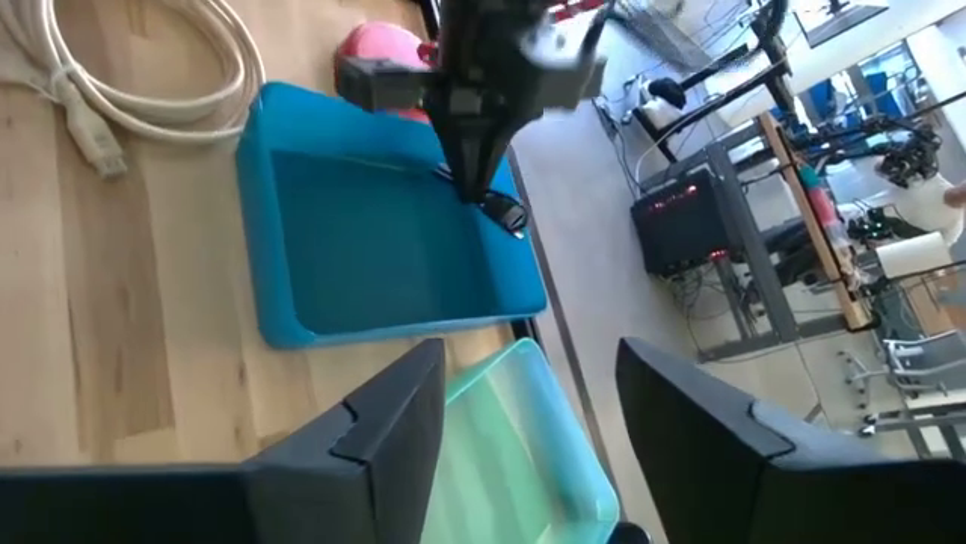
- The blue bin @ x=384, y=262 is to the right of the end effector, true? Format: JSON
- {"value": false}
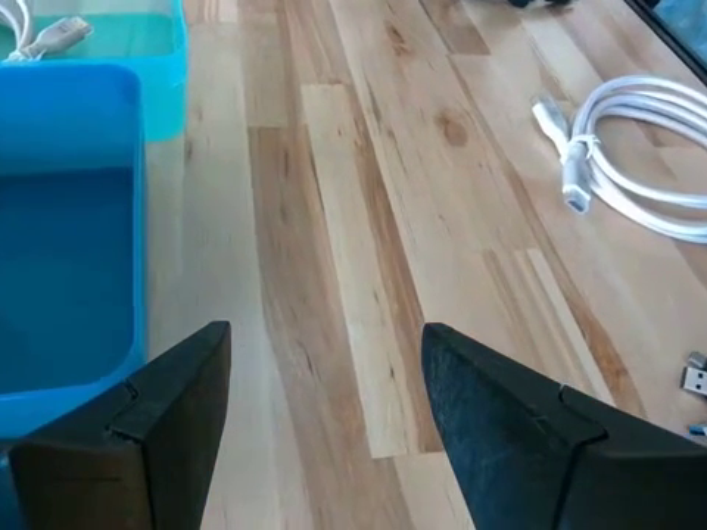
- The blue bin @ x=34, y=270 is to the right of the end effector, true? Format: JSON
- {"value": false}
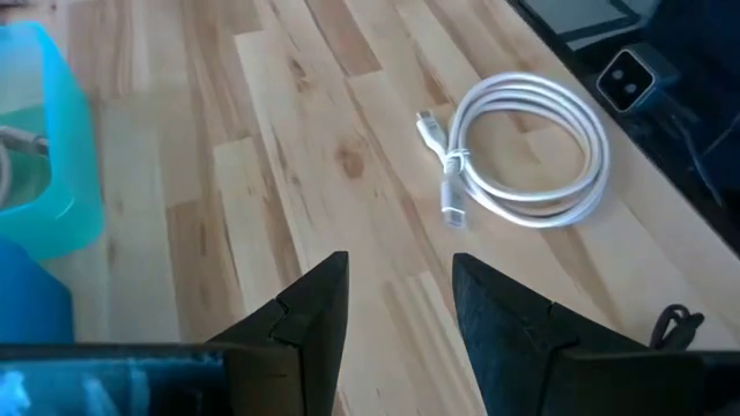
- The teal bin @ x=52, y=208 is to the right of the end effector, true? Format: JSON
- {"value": false}
